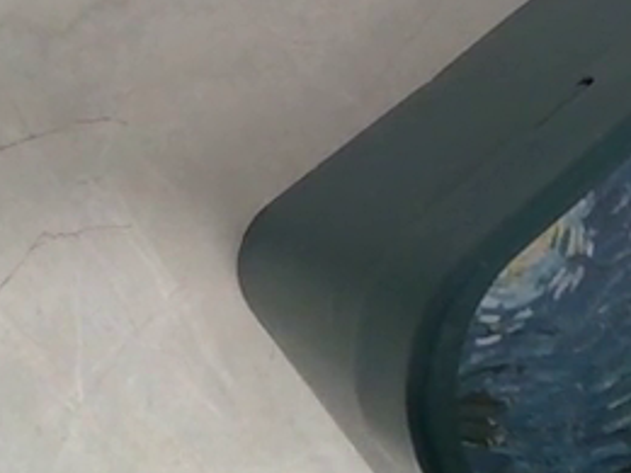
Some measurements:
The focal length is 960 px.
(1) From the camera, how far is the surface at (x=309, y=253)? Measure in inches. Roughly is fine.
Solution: I'd say 4 inches.
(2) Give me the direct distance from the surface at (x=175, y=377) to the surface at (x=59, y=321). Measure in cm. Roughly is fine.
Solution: I get 2 centimeters.
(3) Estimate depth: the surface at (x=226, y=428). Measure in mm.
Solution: Around 151 millimeters.
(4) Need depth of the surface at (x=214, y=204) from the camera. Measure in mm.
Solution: Depth: 146 millimeters.
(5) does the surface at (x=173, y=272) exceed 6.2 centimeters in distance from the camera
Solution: Yes
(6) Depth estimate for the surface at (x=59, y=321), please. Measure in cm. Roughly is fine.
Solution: 14 centimeters from the camera.
